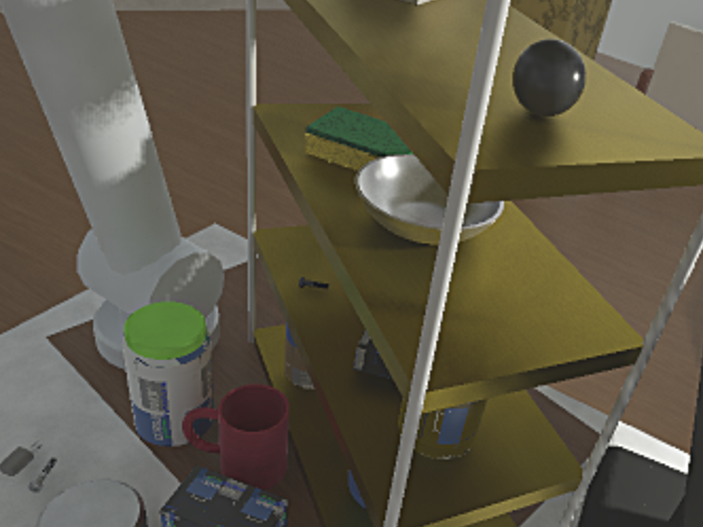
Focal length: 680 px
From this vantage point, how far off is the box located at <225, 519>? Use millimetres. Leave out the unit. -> 609
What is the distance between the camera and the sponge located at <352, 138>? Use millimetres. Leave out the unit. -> 604
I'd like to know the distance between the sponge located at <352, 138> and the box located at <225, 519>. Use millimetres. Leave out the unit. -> 350
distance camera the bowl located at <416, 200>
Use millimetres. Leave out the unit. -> 572
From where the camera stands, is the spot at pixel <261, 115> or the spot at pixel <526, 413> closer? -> spot at pixel <526, 413>
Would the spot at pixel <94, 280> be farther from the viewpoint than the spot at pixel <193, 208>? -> no
